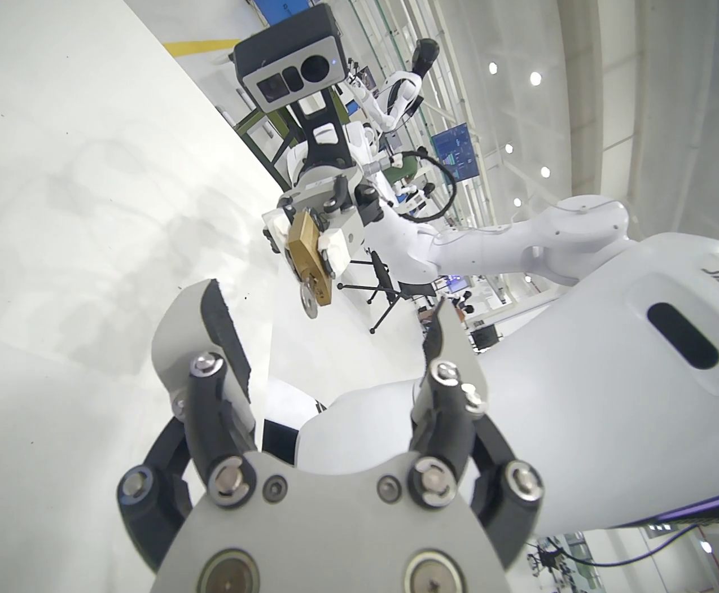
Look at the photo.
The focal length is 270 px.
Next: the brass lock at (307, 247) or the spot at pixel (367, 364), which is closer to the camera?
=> brass lock at (307, 247)
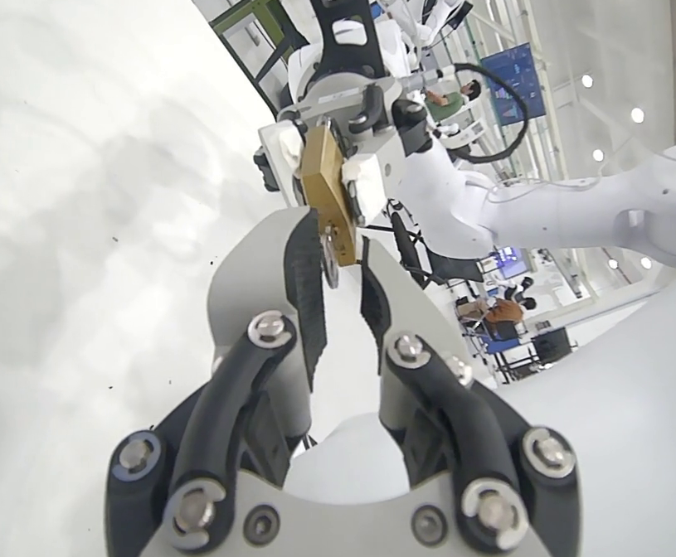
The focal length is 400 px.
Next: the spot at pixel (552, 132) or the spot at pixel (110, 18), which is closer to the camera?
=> spot at pixel (110, 18)
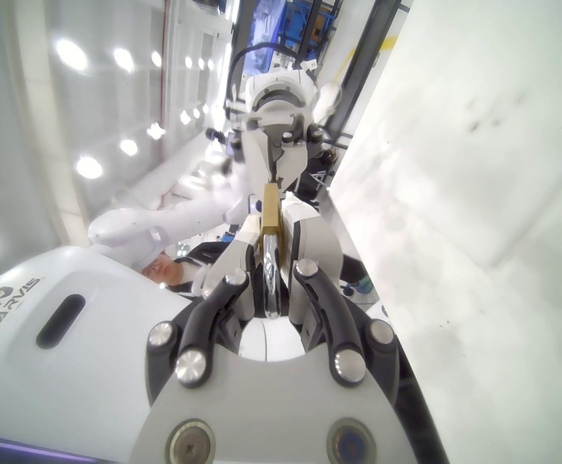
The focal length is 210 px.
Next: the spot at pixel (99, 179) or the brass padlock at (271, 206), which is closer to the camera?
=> brass padlock at (271, 206)
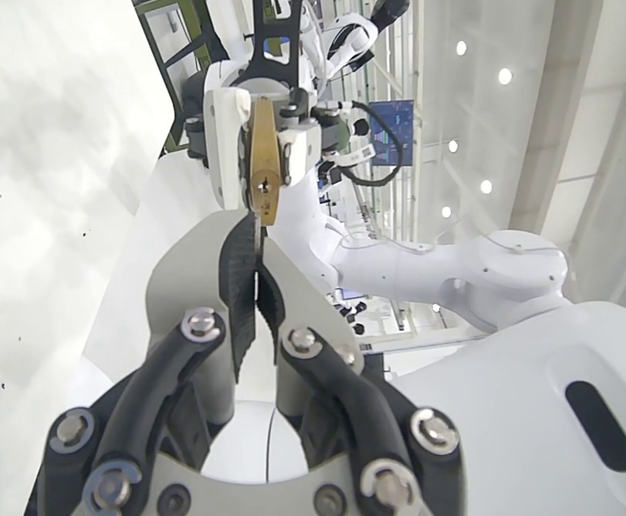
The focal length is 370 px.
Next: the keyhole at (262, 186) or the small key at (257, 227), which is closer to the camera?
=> small key
